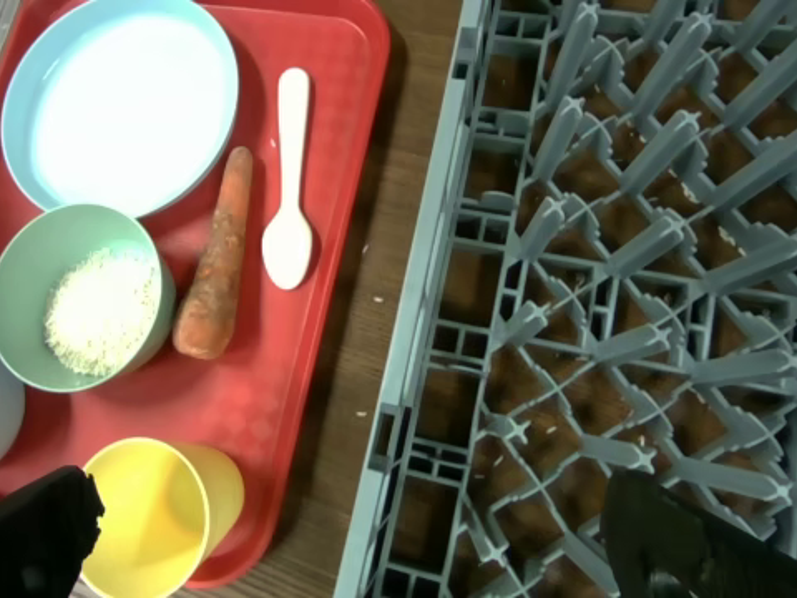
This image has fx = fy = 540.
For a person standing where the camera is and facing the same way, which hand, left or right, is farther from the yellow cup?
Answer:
right
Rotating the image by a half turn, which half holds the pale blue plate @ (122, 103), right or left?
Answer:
right
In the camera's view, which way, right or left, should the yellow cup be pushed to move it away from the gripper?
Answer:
left
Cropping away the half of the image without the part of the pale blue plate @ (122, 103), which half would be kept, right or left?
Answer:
left
